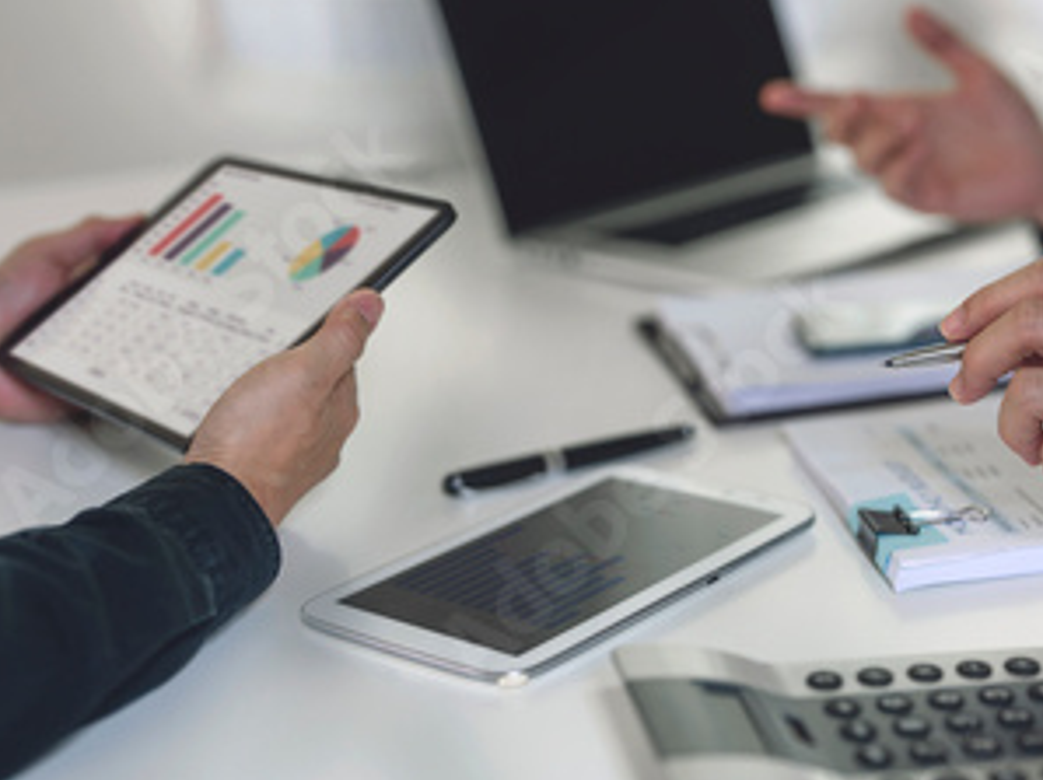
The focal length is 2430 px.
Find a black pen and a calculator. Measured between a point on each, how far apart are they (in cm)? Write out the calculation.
Black pen: at (565, 459), depth ≈ 113.1 cm
Calculator: at (894, 736), depth ≈ 88.6 cm
Difference across the image ≈ 16.2 cm
Depth difference = 113.1 − 88.6 = 24.5 cm
Total distance = √(difference across the image² + depth difference²) = √(16.2² + 24.5²) = 29.4 cm
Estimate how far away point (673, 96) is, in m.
1.586
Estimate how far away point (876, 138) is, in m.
1.459
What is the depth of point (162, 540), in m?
0.965
